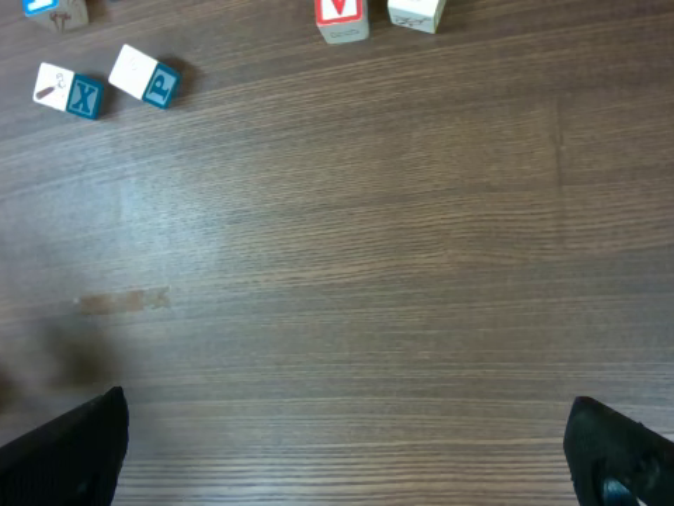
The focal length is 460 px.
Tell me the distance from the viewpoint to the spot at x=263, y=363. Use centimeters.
~34.2 cm.
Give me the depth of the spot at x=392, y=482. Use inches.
~12.8 in.
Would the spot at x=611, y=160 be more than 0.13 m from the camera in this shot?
Yes.
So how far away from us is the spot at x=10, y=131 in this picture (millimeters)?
~382 mm.
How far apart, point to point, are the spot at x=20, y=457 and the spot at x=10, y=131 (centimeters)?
~40.9 cm.
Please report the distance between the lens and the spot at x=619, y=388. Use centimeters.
~28.9 cm.
